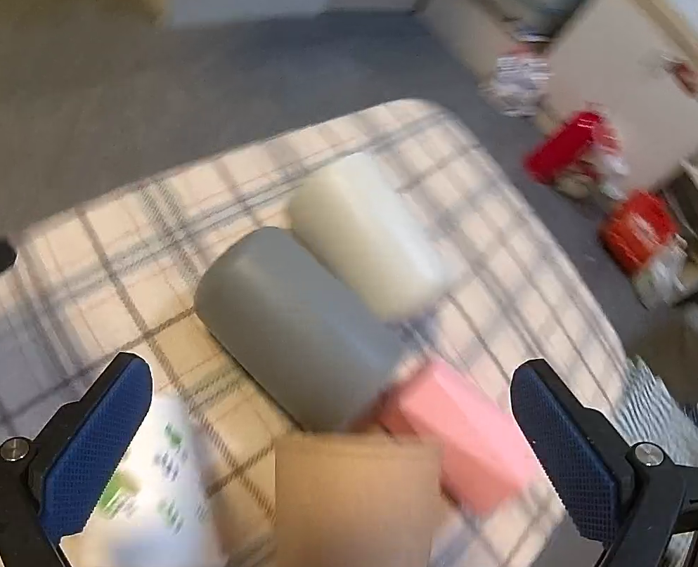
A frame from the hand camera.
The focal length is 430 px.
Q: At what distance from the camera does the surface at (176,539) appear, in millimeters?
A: 142 millimeters
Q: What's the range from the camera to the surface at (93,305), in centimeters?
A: 22.1 centimeters
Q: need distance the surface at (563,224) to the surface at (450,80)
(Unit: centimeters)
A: 70.6 centimeters
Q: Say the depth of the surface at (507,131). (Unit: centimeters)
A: 154.7 centimeters
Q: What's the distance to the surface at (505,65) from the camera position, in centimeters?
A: 150.2 centimeters
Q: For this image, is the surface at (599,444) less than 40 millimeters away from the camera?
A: no
